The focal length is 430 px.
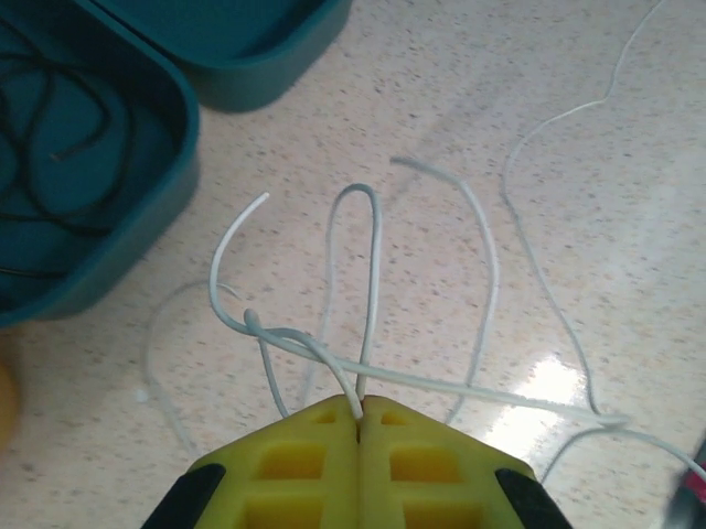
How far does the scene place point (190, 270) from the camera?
0.263 meters

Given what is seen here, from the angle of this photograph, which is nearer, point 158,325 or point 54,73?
point 158,325

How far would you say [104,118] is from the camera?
273 mm

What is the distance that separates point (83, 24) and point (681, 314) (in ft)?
1.384

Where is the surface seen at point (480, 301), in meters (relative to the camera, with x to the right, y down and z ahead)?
(0.084, 0.025, 0.282)

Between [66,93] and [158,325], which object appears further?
[66,93]

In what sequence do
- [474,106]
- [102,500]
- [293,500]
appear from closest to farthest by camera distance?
[293,500], [102,500], [474,106]

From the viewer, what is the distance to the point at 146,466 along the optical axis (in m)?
0.233

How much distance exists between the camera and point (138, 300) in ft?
0.834

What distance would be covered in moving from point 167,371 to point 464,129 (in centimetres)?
25.7

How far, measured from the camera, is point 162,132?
27.4 centimetres

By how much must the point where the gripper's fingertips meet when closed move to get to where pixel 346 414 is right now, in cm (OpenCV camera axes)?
(-0.2, -0.6, -1.2)

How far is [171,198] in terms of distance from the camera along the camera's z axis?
0.755 feet

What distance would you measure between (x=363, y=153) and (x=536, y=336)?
0.554 feet

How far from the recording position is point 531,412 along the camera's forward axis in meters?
0.268

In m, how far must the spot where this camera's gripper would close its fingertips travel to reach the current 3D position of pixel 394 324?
0.179

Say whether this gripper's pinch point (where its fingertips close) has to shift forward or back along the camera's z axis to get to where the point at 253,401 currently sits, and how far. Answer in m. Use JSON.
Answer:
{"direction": "forward", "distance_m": 0.156}

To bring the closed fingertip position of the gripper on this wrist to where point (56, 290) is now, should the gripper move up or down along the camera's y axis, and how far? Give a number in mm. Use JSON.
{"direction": "up", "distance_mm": 23}

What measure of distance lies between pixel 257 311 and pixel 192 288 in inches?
1.64

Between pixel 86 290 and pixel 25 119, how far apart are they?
0.449 ft

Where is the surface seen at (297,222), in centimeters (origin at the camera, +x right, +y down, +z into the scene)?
(-3.6, -2.7, 27.9)

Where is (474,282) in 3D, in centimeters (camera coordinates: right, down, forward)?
(8.1, 1.2, 28.5)

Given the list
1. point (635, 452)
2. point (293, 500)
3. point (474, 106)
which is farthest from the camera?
point (474, 106)

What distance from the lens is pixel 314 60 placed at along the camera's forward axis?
11.87 inches

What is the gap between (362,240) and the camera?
282mm

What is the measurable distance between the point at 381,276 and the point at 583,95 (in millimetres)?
223

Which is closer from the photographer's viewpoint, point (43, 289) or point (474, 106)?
point (43, 289)
